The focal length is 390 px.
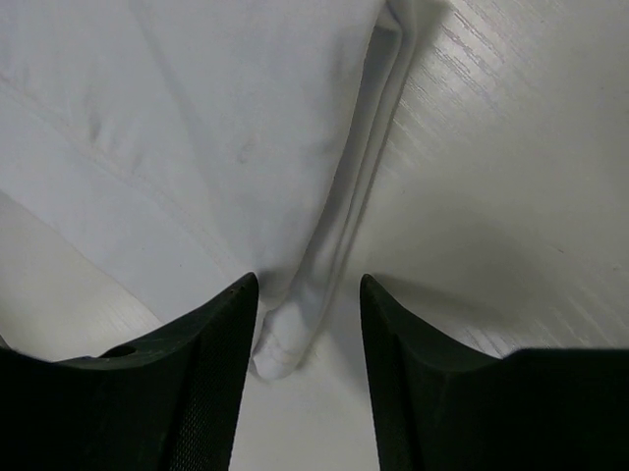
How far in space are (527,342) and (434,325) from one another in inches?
1.19

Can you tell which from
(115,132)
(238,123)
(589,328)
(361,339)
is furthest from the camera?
(115,132)

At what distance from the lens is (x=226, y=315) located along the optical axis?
0.331 feet

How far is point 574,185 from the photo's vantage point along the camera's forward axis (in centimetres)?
10.5

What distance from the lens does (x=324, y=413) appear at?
18.4 cm

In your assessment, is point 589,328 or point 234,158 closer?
point 589,328

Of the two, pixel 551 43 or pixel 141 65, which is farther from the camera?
pixel 141 65

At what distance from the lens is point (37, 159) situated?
227mm

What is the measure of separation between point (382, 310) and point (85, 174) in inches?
7.32

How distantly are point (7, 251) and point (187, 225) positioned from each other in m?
0.236

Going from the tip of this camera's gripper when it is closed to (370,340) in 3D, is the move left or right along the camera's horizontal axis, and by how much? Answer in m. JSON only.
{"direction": "right", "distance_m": 0.019}

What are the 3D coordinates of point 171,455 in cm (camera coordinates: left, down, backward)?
(2.8, 4.2, -7.1)

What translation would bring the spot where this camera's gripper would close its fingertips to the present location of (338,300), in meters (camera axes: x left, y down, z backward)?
(-0.012, 0.009, -0.009)

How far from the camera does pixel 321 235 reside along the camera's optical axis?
0.149 meters

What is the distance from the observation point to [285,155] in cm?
12.7

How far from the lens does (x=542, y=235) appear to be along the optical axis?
0.113m

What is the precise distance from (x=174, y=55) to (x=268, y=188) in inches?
2.61

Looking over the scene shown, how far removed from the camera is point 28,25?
0.201m

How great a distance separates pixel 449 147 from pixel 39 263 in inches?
12.12

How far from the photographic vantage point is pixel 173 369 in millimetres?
66

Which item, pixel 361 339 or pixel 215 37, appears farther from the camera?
pixel 361 339

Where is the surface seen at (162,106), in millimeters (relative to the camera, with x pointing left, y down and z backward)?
(70, -55, -168)

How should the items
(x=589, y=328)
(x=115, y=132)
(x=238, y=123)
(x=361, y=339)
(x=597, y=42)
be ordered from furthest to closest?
(x=115, y=132)
(x=361, y=339)
(x=238, y=123)
(x=589, y=328)
(x=597, y=42)

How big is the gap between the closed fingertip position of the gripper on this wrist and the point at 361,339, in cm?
3.4

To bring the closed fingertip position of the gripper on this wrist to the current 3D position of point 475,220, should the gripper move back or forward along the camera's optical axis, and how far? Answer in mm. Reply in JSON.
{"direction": "back", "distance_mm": 28}

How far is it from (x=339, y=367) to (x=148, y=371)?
0.405 ft

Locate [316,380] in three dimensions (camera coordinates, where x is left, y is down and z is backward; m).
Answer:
(0.003, 0.069, -0.180)
